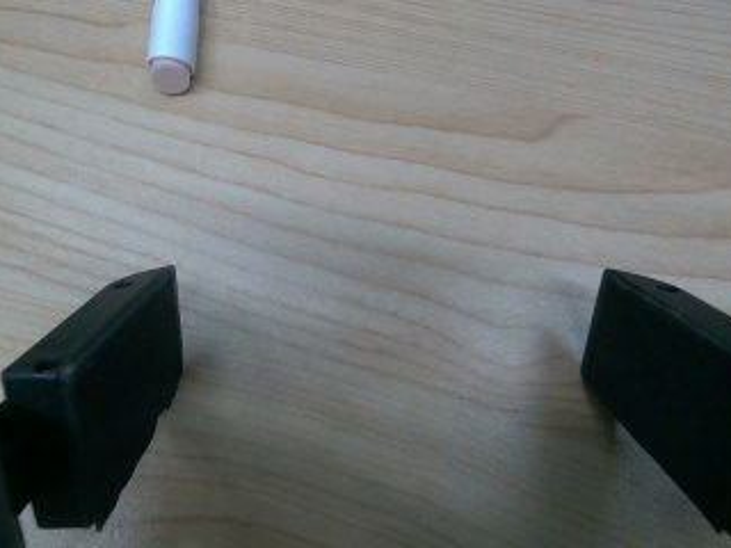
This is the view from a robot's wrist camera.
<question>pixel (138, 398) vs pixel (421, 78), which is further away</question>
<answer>Pixel (421, 78), it's more distant.</answer>
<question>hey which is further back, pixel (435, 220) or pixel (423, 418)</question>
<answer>It would be pixel (435, 220).</answer>
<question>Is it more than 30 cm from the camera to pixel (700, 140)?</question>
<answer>Nope</answer>
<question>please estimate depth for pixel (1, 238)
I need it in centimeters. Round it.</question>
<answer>Close to 11 cm.</answer>
